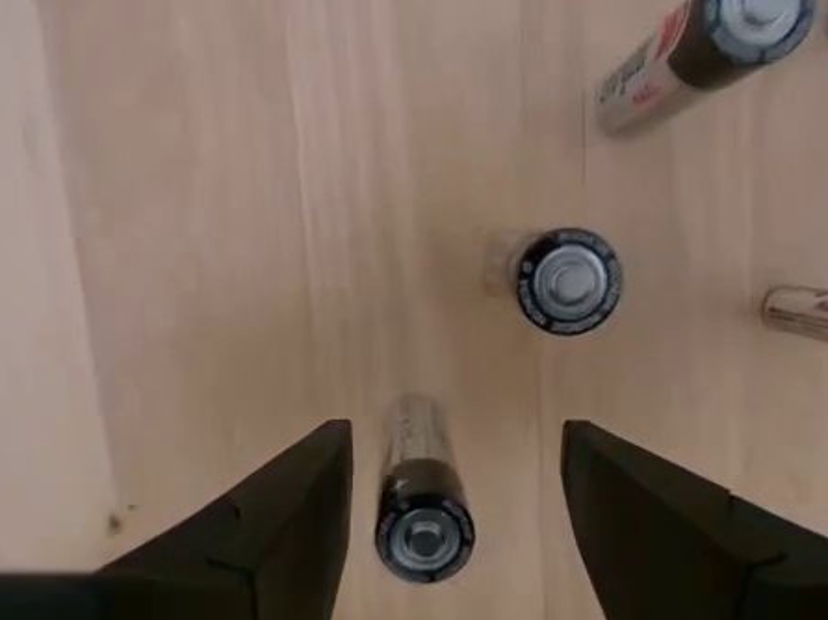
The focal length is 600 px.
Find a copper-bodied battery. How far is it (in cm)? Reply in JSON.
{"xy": [426, 522], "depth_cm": 8.4}
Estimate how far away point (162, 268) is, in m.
0.13
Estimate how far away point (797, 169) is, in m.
0.13
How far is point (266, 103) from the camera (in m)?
0.13
